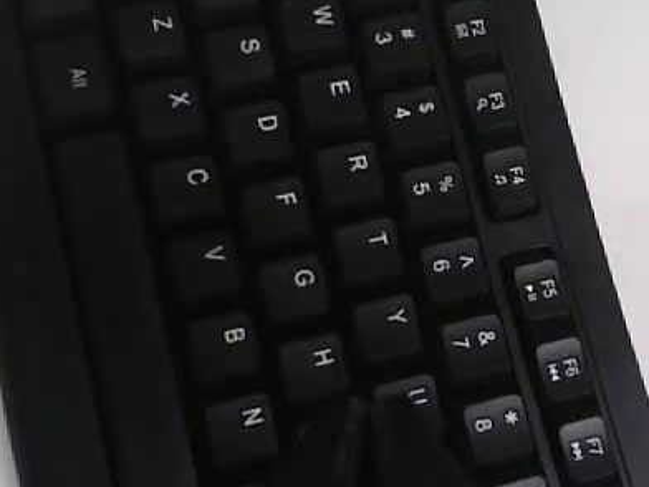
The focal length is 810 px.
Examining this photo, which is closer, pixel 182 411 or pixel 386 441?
pixel 386 441

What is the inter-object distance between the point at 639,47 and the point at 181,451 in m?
0.158

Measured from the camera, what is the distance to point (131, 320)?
18.2 cm

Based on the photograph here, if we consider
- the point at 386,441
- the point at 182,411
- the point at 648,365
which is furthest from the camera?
the point at 648,365

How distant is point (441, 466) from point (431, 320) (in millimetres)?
96

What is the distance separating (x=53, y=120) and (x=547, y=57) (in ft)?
0.387

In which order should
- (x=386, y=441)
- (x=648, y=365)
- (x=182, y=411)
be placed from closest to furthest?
(x=386, y=441) < (x=182, y=411) < (x=648, y=365)

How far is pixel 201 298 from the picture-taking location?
0.184 meters

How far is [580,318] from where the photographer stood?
0.189m

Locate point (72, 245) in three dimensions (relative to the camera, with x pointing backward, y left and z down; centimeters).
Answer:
(-18.5, 5.6, 0.1)

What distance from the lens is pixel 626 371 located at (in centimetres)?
18.9

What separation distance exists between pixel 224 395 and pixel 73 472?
0.036 meters

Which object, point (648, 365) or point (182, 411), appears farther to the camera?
point (648, 365)

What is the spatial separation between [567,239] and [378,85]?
58 mm

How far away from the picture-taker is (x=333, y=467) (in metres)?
0.091

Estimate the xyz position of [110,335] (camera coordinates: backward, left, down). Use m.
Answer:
(-0.181, 0.047, 0.020)

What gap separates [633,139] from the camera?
0.705ft

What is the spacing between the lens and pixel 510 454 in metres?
0.180

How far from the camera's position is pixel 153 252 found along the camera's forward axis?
7.31 inches

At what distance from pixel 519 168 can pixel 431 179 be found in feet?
0.070

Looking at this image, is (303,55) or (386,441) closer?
(386,441)

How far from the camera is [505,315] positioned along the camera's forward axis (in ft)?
0.618

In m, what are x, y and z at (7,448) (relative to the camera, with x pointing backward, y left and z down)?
(-0.188, 0.072, 0.046)
